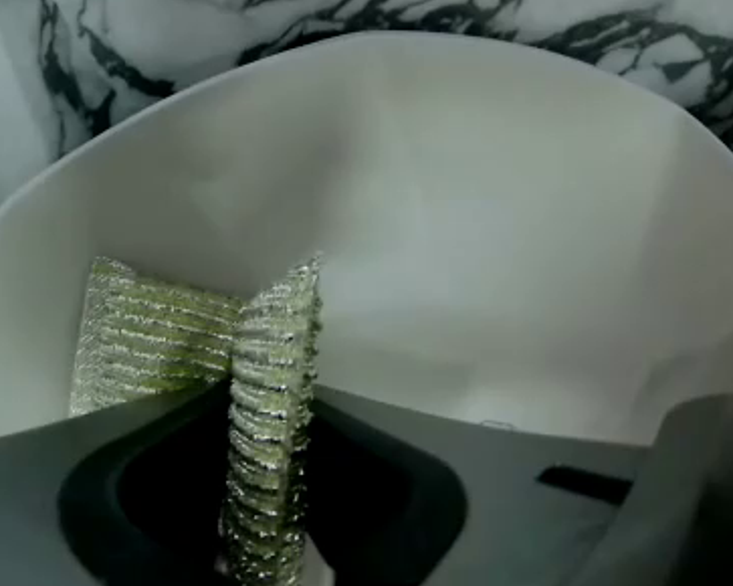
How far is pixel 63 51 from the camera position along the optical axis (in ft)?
0.179

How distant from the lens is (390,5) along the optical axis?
7.7 centimetres

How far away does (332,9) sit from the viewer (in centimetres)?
7.6

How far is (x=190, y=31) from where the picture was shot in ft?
0.241

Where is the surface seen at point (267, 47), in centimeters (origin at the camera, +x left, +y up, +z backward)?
(3.0, 9.1, -8.8)

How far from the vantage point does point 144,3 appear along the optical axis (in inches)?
2.22

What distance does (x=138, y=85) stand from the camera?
9.2 centimetres

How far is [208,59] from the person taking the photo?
8.8 cm

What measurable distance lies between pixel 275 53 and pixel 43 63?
92 mm

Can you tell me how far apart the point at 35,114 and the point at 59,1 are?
0.156ft

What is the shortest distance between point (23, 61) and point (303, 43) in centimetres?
10.5

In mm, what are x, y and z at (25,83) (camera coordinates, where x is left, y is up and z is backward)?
(109, 69, -44)

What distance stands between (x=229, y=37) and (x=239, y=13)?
0.012m

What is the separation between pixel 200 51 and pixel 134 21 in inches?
1.16

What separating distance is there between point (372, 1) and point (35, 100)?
0.126 metres

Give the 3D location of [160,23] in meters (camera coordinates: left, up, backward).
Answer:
(0.067, 0.098, -0.066)

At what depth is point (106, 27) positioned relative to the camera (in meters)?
0.059

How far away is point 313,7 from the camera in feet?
0.245
